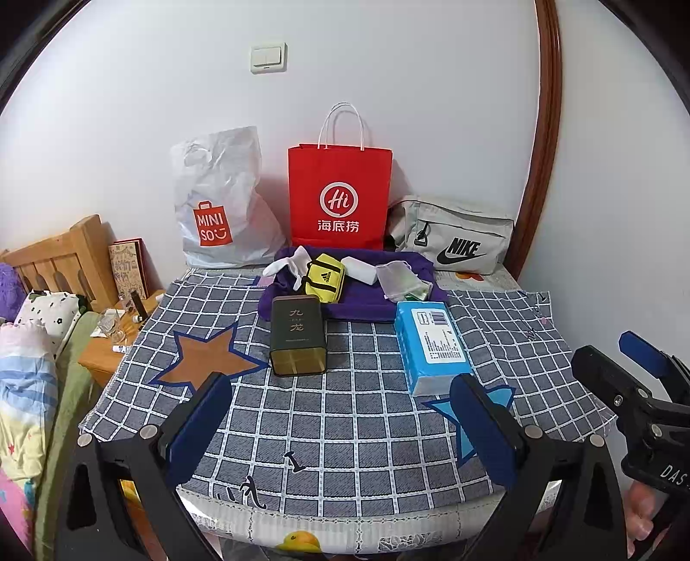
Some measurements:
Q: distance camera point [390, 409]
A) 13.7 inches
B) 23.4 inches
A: A
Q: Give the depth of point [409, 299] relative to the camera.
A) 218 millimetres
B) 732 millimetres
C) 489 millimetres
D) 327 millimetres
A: C
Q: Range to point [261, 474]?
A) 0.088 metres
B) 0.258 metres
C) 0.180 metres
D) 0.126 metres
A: B
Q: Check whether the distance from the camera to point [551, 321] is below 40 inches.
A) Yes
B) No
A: A
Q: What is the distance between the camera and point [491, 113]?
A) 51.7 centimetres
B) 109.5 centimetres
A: A
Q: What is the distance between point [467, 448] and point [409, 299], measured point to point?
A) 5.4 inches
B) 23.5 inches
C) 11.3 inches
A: C
